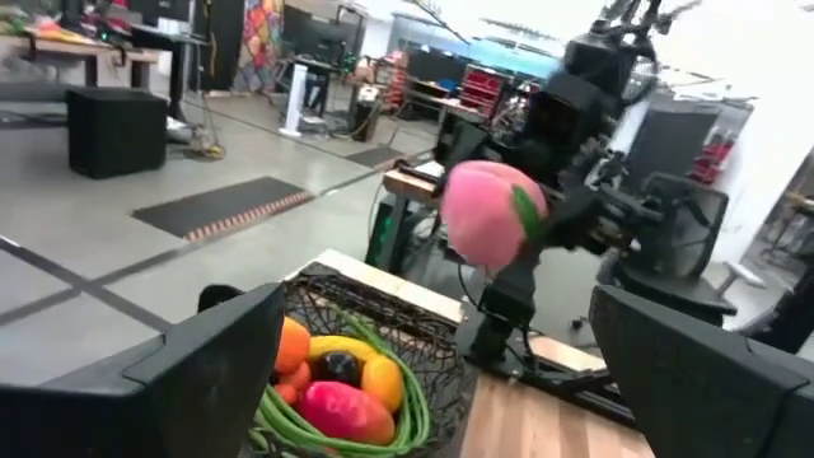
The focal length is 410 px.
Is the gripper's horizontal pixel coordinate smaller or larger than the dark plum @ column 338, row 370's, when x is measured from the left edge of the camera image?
Larger.
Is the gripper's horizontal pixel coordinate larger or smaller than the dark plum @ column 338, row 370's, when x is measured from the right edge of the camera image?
Smaller.
